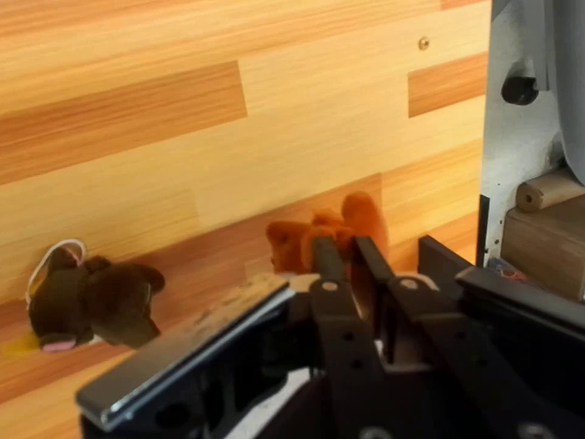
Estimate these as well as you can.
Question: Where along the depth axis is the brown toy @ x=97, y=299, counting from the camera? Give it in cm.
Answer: 21.0 cm.

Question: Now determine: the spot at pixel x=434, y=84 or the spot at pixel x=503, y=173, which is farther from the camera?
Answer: The spot at pixel x=503, y=173.

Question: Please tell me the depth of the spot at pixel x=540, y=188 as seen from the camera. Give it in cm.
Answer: 128.1 cm.

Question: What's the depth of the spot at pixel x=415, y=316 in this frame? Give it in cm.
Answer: 10.9 cm.

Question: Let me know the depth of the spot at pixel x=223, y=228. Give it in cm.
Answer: 26.3 cm.

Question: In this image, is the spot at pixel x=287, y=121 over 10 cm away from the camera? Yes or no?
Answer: Yes.

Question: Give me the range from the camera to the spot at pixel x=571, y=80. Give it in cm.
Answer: 51.2 cm.

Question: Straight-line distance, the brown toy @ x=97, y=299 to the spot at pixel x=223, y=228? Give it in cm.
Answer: 8.1 cm.

